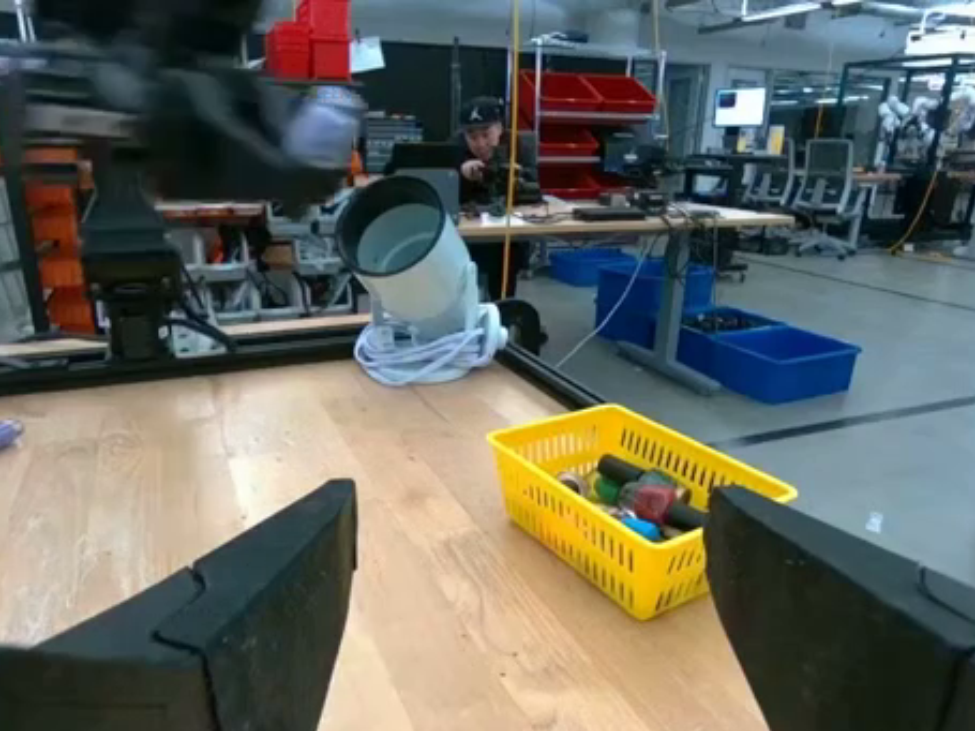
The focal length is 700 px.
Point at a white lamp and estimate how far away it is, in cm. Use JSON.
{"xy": [433, 335], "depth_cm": 69.8}
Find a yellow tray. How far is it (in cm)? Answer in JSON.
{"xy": [652, 575], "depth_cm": 34.2}
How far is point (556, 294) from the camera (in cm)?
391.1
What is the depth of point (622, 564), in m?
0.355
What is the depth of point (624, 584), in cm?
35.7
